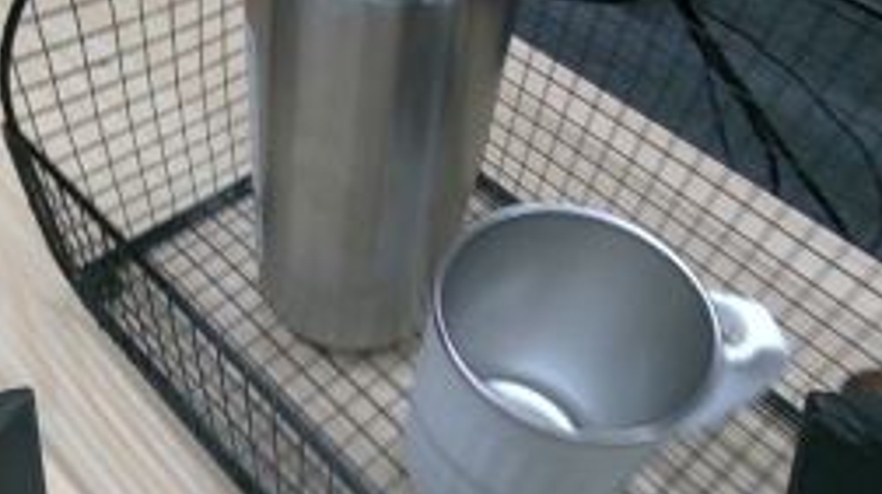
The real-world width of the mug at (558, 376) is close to 115 mm.
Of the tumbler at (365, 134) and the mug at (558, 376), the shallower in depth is the tumbler.
